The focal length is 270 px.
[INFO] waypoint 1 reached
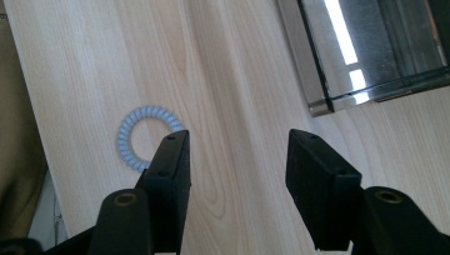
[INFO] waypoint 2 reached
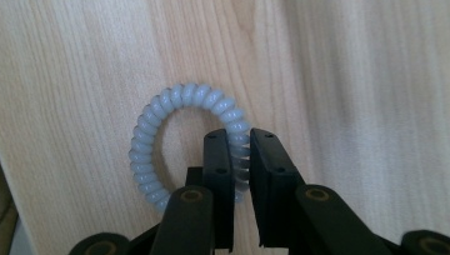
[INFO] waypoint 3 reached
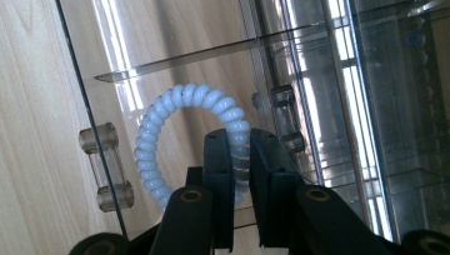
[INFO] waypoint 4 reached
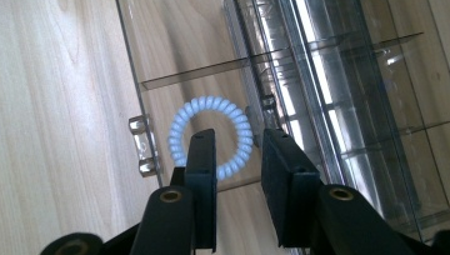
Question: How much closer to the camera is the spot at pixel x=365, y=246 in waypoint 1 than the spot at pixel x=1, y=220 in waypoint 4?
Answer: 5.7 in

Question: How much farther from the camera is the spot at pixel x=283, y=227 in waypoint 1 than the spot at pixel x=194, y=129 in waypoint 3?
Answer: 1.2 in

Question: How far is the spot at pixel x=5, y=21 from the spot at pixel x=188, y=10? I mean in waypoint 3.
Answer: 4.7 in

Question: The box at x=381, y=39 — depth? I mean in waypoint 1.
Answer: 9.3 in

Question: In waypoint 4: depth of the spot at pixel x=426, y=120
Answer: 10.6 in

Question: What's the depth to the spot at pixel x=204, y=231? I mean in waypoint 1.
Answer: 8.5 in

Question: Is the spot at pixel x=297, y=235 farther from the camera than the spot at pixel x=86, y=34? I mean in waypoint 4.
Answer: No

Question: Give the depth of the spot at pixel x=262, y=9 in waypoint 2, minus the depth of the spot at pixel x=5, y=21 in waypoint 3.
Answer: -2.3 in

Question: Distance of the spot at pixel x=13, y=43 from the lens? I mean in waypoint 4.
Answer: 8.8 in

